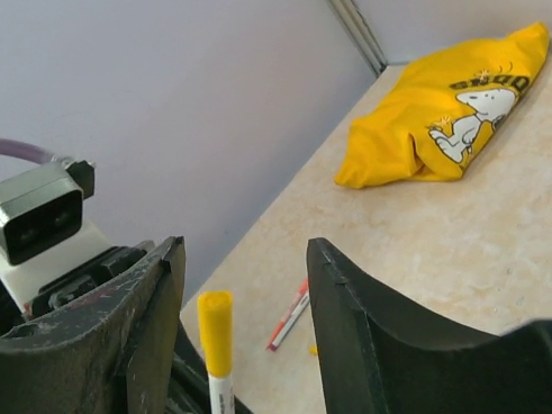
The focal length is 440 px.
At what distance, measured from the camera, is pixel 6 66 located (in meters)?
0.658

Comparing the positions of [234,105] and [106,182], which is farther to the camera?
[234,105]

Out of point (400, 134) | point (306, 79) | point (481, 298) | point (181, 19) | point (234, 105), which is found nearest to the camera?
point (481, 298)

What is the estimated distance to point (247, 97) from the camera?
0.868 meters

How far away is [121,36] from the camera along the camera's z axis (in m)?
0.732

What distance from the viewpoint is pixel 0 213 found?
0.637 feet

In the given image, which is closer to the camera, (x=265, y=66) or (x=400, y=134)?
(x=400, y=134)

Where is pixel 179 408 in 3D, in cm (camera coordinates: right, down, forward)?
(-4.5, 9.4, 20.8)

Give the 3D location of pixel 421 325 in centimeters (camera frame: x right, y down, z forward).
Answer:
(2.6, 2.1, 8.0)

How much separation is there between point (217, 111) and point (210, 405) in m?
0.696

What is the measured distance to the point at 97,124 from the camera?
0.741 metres

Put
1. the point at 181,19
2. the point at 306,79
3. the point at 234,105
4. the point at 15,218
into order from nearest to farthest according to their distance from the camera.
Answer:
the point at 15,218, the point at 181,19, the point at 234,105, the point at 306,79

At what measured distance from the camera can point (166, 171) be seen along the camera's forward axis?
0.818m

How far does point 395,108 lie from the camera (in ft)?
2.409

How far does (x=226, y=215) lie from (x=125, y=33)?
38.9 cm

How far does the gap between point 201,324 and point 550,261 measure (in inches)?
17.17

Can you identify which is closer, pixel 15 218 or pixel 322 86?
pixel 15 218

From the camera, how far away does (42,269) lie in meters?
0.228

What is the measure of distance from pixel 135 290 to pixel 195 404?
0.137 meters

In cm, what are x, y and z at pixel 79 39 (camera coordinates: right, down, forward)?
(-32.5, -27.6, 70.0)

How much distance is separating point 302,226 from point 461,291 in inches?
12.16

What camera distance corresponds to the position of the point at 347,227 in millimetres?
690

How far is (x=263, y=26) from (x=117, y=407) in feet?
2.861
